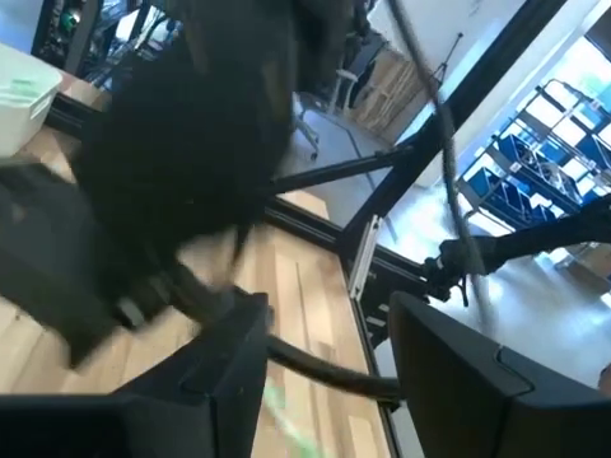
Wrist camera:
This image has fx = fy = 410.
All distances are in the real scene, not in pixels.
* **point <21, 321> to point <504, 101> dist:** 4.76 m
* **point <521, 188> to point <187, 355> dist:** 5.17 m
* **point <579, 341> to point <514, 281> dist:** 0.72 m
